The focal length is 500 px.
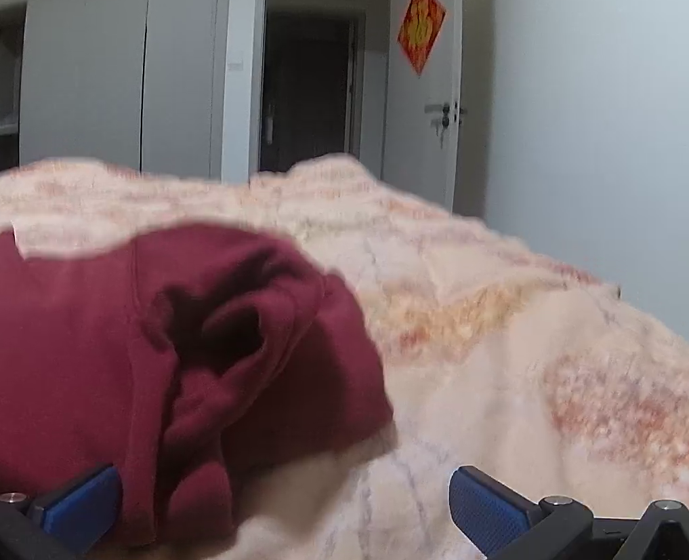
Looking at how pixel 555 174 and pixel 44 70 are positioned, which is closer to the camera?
pixel 555 174

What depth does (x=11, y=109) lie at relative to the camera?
9.717ft

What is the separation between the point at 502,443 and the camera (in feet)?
0.692

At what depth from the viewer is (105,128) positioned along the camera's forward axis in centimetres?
266.8

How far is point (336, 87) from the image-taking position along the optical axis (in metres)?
4.320

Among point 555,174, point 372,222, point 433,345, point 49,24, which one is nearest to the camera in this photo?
point 433,345

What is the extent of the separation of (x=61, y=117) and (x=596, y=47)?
9.203 feet

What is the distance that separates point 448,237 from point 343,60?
13.526ft

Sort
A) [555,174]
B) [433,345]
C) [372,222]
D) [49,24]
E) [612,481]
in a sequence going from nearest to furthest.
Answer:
[612,481]
[433,345]
[372,222]
[555,174]
[49,24]

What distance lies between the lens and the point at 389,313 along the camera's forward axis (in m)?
0.356

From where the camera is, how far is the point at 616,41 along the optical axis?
1552mm

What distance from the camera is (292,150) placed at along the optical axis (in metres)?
4.302

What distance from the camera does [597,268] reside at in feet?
5.947

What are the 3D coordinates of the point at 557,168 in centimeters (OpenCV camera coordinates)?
(92.7, -50.1, 203.4)

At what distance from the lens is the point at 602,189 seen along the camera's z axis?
175.5cm

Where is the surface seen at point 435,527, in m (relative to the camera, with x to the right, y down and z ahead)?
(0.034, 0.086, 0.163)

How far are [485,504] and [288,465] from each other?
0.096m

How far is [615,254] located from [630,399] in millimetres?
1706

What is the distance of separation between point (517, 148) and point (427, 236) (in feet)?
6.509

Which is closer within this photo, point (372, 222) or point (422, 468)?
point (422, 468)

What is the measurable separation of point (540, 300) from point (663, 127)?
1.458m

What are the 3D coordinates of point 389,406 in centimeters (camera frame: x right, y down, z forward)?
(2.0, 5.5, 21.8)
